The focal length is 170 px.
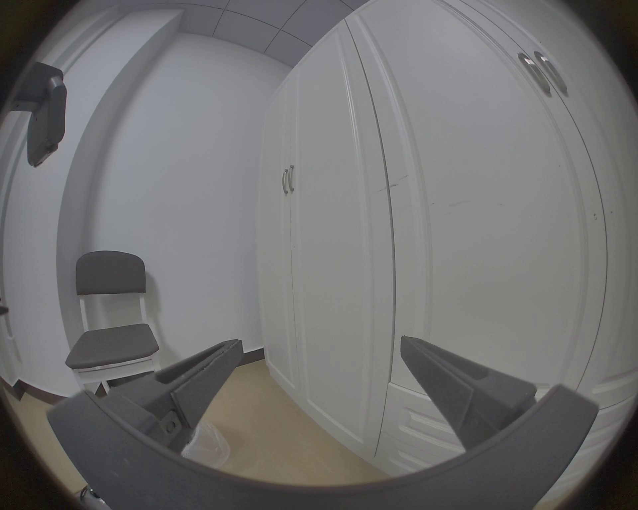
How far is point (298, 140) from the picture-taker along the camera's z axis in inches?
23.16

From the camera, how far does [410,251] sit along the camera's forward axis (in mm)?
297

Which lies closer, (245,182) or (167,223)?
(167,223)

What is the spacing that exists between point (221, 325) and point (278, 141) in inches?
44.37

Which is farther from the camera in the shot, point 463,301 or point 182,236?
point 182,236

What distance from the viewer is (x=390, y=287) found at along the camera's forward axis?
0.332 metres

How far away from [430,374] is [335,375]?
517mm

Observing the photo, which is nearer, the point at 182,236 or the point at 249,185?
the point at 182,236

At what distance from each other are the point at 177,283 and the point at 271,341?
2.132ft

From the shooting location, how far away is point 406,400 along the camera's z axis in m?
0.284

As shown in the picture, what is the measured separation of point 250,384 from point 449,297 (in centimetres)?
112.4

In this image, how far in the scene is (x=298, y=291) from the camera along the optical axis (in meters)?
0.604

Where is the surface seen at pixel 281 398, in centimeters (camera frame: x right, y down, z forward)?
(-20.0, 77.1, 75.3)

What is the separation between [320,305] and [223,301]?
0.803 metres

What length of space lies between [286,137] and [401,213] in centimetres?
64.8

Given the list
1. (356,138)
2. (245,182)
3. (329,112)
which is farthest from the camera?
(245,182)

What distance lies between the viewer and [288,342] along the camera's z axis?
0.685 meters

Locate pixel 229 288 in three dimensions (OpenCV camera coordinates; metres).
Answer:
(-0.579, 0.212, 1.030)

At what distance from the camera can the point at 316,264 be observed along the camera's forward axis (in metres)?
0.520

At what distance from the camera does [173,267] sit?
2.665 ft

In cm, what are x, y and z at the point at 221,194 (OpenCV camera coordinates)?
(-63.6, -40.2, 99.7)

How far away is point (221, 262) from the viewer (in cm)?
100.0

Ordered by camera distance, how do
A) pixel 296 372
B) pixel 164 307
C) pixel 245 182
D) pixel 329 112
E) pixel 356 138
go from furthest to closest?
pixel 245 182 → pixel 164 307 → pixel 296 372 → pixel 329 112 → pixel 356 138
